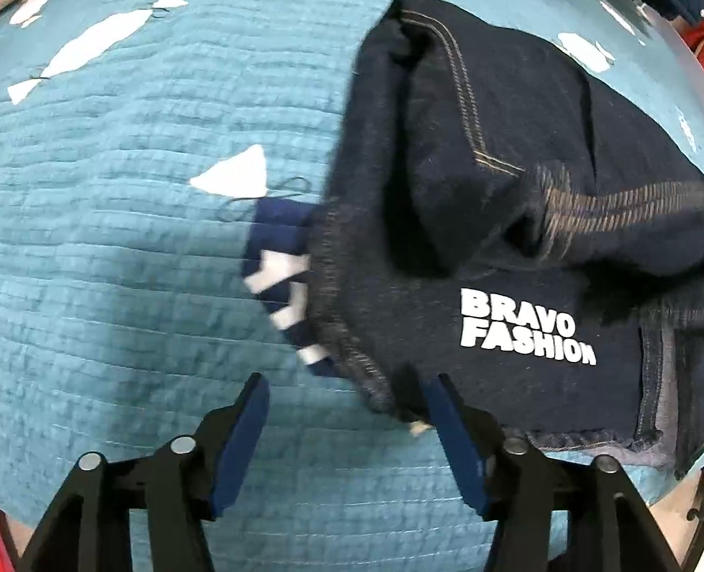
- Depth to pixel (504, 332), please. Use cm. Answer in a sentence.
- From where the picture was taken, pixel (504, 332) is about 15.1 cm away.
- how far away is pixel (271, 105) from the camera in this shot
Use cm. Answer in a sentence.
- The z-distance from the camera to pixel (271, 105) is 16.9 cm.
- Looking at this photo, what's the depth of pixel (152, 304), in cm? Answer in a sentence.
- The distance from the camera to pixel (152, 304) comes out to 13.6 cm.
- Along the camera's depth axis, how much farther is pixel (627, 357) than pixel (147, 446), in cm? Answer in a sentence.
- The distance from the camera to pixel (627, 357) exceeds that to pixel (147, 446) by 4.5 cm.
